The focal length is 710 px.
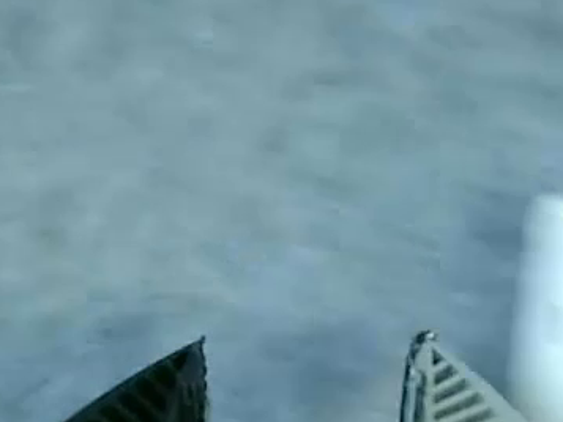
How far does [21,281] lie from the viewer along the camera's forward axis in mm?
172

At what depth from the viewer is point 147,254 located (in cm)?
16.4

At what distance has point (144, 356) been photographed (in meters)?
0.171

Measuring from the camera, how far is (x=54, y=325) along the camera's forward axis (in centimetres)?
17.4
